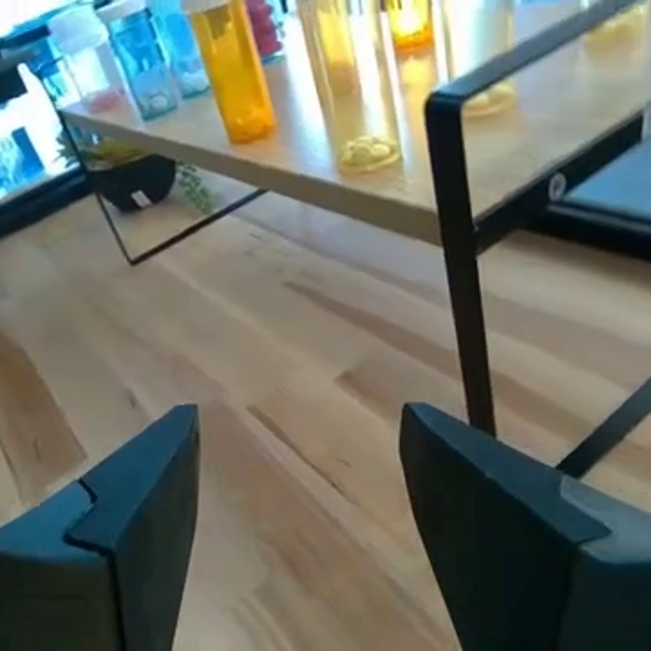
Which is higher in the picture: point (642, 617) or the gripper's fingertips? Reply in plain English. The gripper's fingertips are higher in the picture.
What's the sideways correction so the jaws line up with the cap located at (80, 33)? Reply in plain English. For the fingers to line up with the cap located at (80, 33), the hand should shift 4.9 in to the left.
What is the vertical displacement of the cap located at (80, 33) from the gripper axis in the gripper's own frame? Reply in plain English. Seen from the wrist camera, the cap located at (80, 33) sits off the gripper axis vertically, at 4.0 in up.
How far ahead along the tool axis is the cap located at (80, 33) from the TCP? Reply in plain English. Depth-wise, along the approach, the cap located at (80, 33) lies in front of the fingers by 12.7 in.
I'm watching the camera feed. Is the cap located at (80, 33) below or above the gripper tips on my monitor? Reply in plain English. The cap located at (80, 33) appears above the gripper tips in the picture.
